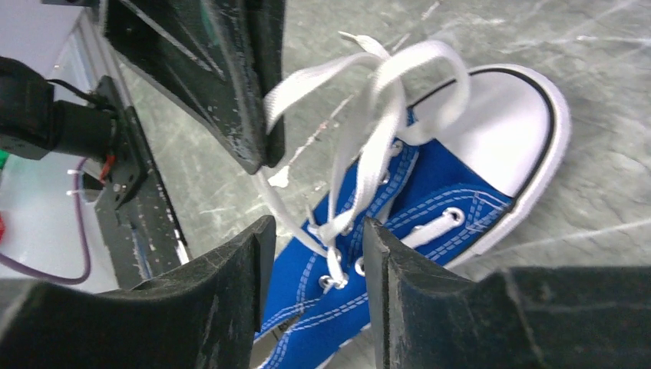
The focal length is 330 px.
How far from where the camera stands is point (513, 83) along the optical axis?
155mm

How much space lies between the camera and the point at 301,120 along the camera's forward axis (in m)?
0.27

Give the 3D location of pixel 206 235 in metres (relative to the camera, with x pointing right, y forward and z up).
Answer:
(-0.120, 0.318, -0.050)

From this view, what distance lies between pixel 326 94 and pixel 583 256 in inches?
7.64

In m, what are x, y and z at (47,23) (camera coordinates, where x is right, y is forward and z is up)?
(-0.474, 0.551, 0.266)

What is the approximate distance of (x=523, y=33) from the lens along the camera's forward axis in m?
0.19

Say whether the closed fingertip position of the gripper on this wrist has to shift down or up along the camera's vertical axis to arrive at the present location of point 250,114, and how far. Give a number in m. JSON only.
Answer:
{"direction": "up", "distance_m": 0.044}

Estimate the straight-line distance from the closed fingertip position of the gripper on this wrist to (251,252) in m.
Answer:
0.05

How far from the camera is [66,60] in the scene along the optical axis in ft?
1.87

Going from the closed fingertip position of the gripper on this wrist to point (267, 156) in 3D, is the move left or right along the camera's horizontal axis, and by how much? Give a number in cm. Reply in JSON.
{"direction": "left", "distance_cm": 2.0}

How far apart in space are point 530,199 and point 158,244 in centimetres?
35.0

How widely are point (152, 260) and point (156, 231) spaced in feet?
0.10

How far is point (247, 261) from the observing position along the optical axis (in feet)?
0.33

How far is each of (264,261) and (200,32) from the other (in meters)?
0.09

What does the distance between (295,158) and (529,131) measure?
0.17 metres

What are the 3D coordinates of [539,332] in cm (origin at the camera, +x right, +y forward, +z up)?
(1.9, 3.0, -1.4)

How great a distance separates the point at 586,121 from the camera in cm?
16.9

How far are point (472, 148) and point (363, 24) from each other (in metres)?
0.15

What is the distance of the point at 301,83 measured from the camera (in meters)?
0.12

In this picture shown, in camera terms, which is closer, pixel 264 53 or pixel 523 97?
pixel 264 53

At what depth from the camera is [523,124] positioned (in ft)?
0.49

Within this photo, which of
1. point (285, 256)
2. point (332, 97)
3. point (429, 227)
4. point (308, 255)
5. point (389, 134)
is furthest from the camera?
point (332, 97)

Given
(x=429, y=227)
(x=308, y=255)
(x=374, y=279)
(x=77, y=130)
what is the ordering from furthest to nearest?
(x=77, y=130), (x=308, y=255), (x=429, y=227), (x=374, y=279)

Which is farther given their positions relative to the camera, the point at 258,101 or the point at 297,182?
the point at 297,182

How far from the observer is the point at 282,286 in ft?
0.70

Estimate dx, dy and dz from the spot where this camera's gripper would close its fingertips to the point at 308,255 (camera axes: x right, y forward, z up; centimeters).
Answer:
(-0.8, 5.1, -2.5)

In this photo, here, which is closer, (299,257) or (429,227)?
(429,227)
